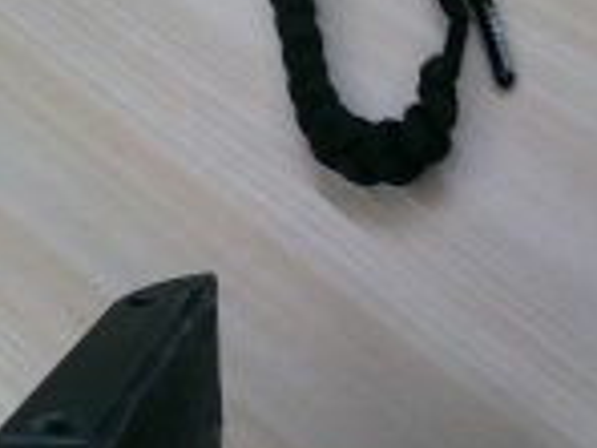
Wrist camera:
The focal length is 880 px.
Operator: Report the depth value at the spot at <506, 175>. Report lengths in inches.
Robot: 6.7 inches
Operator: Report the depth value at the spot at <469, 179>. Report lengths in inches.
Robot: 6.7 inches
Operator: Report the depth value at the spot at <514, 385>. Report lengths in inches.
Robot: 6.1 inches
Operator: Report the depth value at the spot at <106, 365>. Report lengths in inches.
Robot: 3.2 inches
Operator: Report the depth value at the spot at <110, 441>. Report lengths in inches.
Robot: 2.8 inches
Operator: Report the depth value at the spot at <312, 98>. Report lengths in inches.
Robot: 6.6 inches
